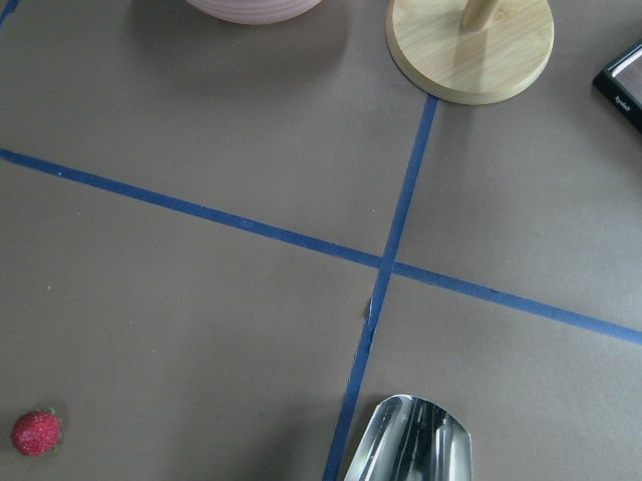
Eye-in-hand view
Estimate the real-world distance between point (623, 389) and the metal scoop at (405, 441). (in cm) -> 18 centimeters
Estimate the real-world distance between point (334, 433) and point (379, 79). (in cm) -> 30 centimeters
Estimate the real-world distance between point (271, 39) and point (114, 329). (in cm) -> 29 centimeters
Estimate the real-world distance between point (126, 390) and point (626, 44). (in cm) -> 53 centimeters
